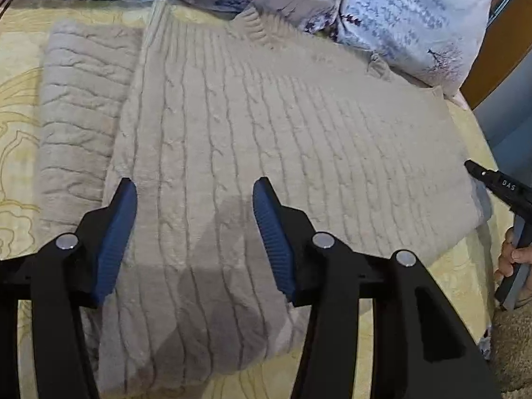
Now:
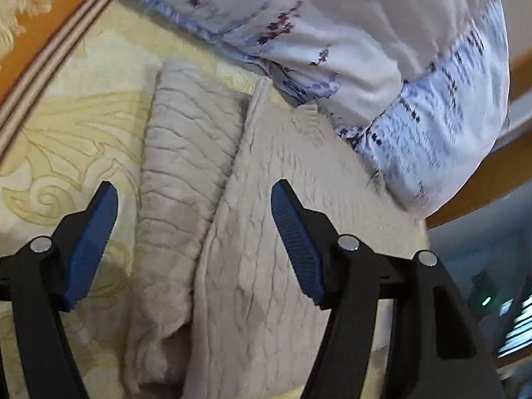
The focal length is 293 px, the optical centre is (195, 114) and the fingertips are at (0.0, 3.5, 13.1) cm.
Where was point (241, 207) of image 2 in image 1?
[142, 130]
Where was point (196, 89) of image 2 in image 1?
[72, 39]
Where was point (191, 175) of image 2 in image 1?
[77, 115]
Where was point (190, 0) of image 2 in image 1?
out of view
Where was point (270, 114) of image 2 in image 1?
[183, 33]
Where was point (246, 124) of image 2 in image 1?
[140, 50]
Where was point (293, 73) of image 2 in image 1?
out of view
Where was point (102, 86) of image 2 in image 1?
[2, 78]
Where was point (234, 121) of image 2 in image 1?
[130, 52]
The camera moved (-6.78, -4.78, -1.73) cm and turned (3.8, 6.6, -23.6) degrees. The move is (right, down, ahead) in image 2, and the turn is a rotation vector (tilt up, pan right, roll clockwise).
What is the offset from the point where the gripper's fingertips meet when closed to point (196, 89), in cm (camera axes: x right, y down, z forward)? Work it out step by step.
Match in image 1: (72, 39)
Lens distortion: large, but it has little effect on this depth
Without the rotation = (72, 39) rotated by (-3.8, -6.6, 23.6) degrees = (73, 5)
Parallax in x = 73 - 196 = -123 px
Pixels from centre = 73 - 195 = -122 px
Depth = (focal length × move right - pixels from centre × move ahead) / parallax = (293 × (-6.78) - (-122) × (-1.73)) / (-123) = (-1986.54 - 211.06) / (-123) = -2197.6 / (-123) = 17.9 cm
Right of the camera = (x - centre x) × depth / focal length = (196 - 195) × 17.9 / 293 = 0.1 cm
Down from the camera = (y - centre y) × depth / focal length = (89 - 114) × 17.9 / 293 = -1.5 cm
Offset = (right, down, depth) - fingertips = (0.1, -1.5, 17.9) - (0.0, 3.5, 13.1) = (0.1, -5.0, 4.8) cm
Is that point where the fingertips would close? no
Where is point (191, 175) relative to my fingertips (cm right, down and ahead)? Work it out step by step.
Match in image 1: (77, 115)
Lens distortion: small
Without the rotation = (77, 115) rotated by (-3.8, -6.6, 23.6) degrees = (43, 78)
Parallax in x = 43 - 191 = -148 px
Pixels from centre = 43 - 195 = -152 px
Depth = (focal length × move right - pixels from centre × move ahead) / parallax = (293 × (-6.78) - (-152) × (-1.73)) / (-148) = (-1986.54 - 262.96) / (-148) = -2249.5 / (-148) = 15.2 cm
Right of the camera = (x - centre x) × depth / focal length = (191 - 195) × 15.2 / 293 = -0.2 cm
Down from the camera = (y - centre y) × depth / focal length = (175 - 114) × 15.2 / 293 = 3.2 cm
Offset = (right, down, depth) - fingertips = (-0.2, 3.2, 15.2) - (0.0, 3.5, 13.1) = (-0.2, -0.3, 2.1) cm
Is that point where the fingertips would close? no
